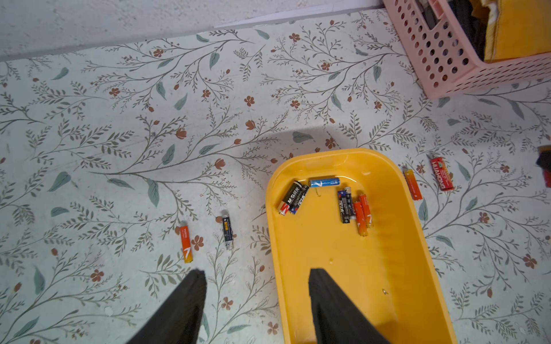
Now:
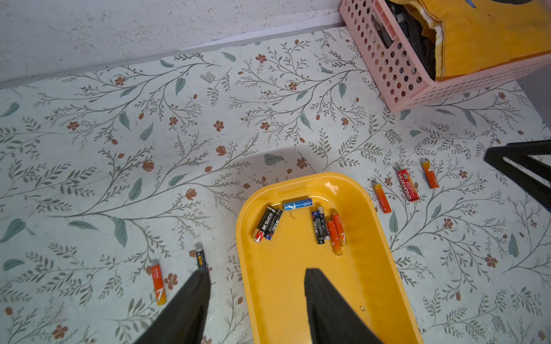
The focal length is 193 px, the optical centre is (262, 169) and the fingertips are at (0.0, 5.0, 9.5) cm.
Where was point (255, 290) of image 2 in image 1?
[279, 259]
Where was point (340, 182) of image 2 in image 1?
[372, 161]
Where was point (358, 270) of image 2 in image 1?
[383, 253]
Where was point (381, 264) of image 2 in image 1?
[412, 249]
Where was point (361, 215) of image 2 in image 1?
[391, 197]
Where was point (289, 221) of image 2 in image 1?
[314, 198]
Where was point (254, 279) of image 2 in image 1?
[279, 249]
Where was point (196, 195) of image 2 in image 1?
[225, 165]
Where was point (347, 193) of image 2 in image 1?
[377, 174]
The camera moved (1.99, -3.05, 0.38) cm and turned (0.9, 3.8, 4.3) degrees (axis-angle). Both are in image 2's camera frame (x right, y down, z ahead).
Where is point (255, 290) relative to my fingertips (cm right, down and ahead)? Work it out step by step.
Same point in image 1: (279, 259)
Lens distortion: small, but non-square pixels can throw off triangulation
Depth by eye ≈ 23.9 cm
Right of the camera ≈ -0.9 cm
Down from the camera ≈ 14.0 cm
From the fingertips = (right, down, depth) - fingertips = (-0.9, 14.0, 23.9) - (0.0, 5.0, 9.5) = (-0.9, 9.0, 14.4) cm
Between the fingers? no
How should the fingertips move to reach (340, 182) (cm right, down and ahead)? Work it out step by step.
Same point in image 1: (372, 161)
Lens distortion: small
Corrected for the turn = (372, 161) rotated by (-0.9, -3.8, -4.3) degrees = (355, 157)
Disparity in y = 157 - 182 = -25 px
Pixels from centre = 157 - 169 = -12 px
Depth = (focal length × move down - pixels from centre × move ahead) / disparity = (193 × (-3.05) - (-12) × 0.38) / (-25) = (-588.65 - (-4.56)) / (-25) = -584.09 / (-25) = 23.4 cm
Right of the camera ≈ 9.4 cm
Down from the camera ≈ 1.4 cm
From the fingertips = (right, down, depth) - fingertips = (9.4, 1.4, 23.4) - (0.0, 5.0, 9.5) = (9.4, -3.6, 13.9) cm
Between the fingers? no
